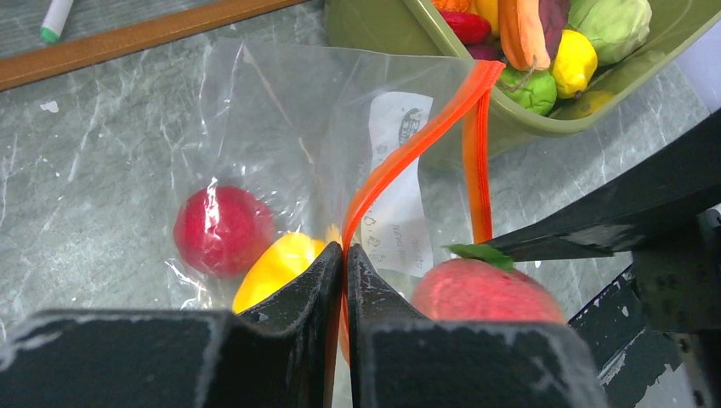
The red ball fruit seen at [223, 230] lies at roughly 0.277 m from the camera.
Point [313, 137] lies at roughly 0.374 m from the camera.
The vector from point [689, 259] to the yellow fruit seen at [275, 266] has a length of 0.233 m.
